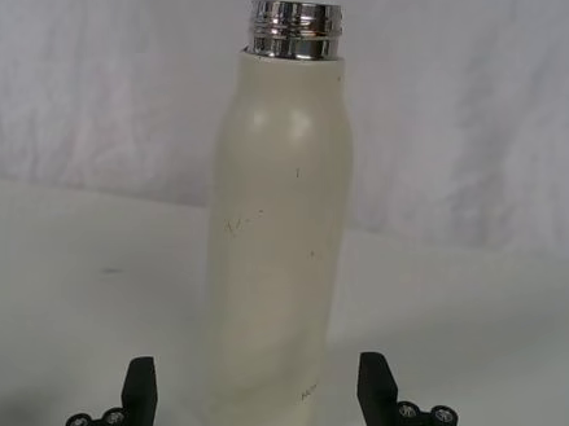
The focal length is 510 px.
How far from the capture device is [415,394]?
33.5 cm

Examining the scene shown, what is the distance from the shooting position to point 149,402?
0.156 meters

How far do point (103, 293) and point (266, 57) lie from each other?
0.894ft

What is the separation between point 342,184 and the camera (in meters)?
0.228

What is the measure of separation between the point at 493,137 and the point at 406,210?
0.122 meters

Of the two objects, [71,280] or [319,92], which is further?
[71,280]

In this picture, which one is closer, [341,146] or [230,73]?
[341,146]

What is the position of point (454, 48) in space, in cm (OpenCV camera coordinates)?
(17.5, -17.1, 54.3)

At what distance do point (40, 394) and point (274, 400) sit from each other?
0.476ft

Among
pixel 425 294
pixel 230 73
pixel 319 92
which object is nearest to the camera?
pixel 319 92

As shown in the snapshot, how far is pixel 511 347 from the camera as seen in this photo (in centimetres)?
39.5

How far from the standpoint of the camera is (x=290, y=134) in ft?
0.683

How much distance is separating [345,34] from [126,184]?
1.067 ft

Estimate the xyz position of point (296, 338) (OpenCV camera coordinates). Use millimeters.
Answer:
(5, 60, 247)

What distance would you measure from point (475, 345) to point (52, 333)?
1.012 ft

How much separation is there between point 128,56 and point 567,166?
50.4 centimetres

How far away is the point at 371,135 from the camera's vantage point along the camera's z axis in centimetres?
58.5

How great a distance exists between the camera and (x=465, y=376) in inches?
14.08

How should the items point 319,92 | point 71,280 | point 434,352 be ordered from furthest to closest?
point 71,280 → point 434,352 → point 319,92

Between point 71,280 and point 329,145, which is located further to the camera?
point 71,280

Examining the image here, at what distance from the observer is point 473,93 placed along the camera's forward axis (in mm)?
558

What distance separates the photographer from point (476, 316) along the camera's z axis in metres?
0.431

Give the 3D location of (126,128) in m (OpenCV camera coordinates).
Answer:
(-0.197, -0.105, 0.618)
